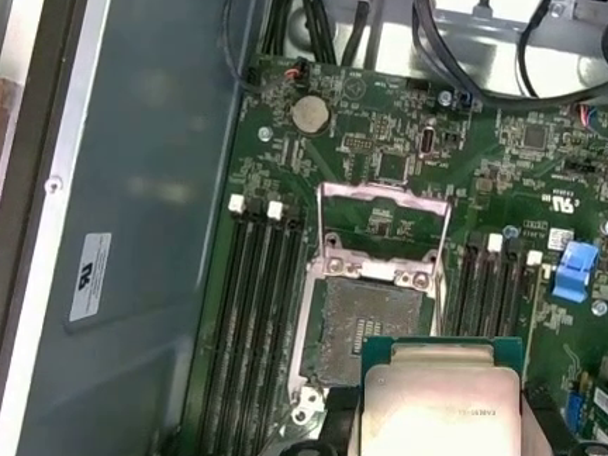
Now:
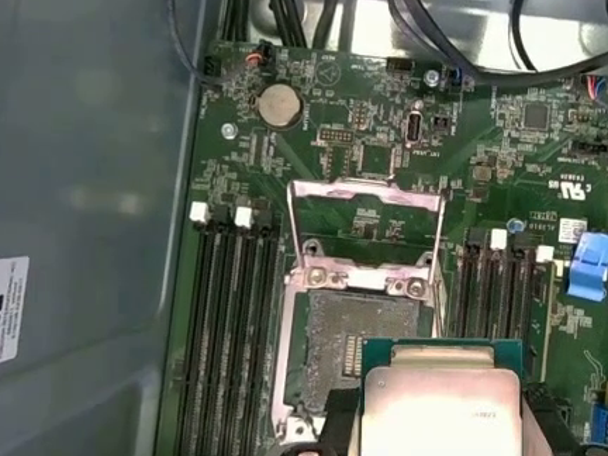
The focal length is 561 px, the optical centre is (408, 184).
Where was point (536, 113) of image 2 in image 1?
[535, 134]
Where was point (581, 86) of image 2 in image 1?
[576, 113]
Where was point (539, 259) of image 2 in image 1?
[529, 262]
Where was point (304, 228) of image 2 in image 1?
[326, 223]
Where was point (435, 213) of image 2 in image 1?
[442, 217]
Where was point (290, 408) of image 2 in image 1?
[304, 379]
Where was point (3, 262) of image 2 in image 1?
[95, 236]
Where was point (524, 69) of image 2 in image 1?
[526, 95]
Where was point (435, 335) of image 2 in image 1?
[435, 326]
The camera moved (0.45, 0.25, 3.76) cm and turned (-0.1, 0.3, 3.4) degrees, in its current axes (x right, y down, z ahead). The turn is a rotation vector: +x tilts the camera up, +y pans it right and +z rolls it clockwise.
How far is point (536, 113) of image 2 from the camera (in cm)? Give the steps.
In image 1: (535, 134)
Lens distortion: small
Without the rotation = (535, 134) rotated by (0.1, -0.3, -3.4) degrees = (529, 126)
Disparity in y = 126 - 113 = 13 px
Pixels from centre = 126 - 184 = -58 px
Depth = (focal length * move down - pixels from centre * move ahead) / disparity = (561 * 0.25 - (-58) * 3.76) / 13 = (140.25 - (-218.08)) / 13 = 358.33 / 13 = 27.6 cm
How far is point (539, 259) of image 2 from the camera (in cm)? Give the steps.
In image 1: (529, 262)
Lens distortion: small
Without the rotation = (529, 262) rotated by (0.1, -0.3, -3.4) degrees = (530, 254)
Disparity in x = 530 - 539 = -9 px, too small to triangulate
Depth: about 24.5 cm
